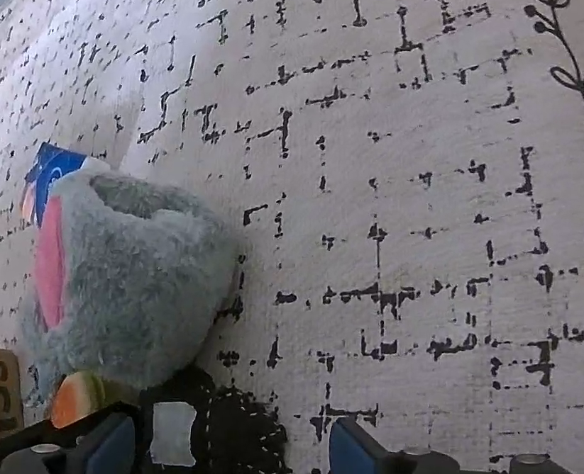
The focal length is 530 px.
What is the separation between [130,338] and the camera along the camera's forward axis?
171mm

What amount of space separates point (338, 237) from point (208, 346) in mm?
69

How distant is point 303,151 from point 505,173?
0.09 m

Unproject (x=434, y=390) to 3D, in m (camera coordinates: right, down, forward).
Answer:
(0.047, 0.048, 0.161)

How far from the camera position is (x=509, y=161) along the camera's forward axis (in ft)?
0.57

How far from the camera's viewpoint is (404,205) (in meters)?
0.19

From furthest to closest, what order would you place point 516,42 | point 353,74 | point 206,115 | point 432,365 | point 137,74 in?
point 137,74
point 206,115
point 353,74
point 516,42
point 432,365

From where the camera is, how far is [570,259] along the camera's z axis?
0.501 feet

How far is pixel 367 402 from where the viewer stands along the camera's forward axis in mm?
172

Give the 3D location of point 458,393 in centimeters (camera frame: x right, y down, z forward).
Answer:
(5.4, 4.8, 15.7)

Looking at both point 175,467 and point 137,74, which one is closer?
point 175,467

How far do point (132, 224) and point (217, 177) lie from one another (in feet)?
0.25

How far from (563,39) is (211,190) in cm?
16.8

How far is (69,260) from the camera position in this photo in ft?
0.56

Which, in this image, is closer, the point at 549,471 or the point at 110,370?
the point at 549,471

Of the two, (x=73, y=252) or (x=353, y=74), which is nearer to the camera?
(x=73, y=252)

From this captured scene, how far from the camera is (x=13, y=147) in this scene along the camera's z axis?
42.9 cm

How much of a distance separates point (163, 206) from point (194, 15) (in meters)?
0.17

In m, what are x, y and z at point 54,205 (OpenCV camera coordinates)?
(-0.088, -0.014, 0.185)

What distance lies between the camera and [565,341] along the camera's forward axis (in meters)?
0.14

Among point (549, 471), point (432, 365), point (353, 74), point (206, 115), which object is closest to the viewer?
point (549, 471)

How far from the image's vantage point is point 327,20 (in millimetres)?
243

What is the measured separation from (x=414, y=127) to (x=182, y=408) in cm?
13.8
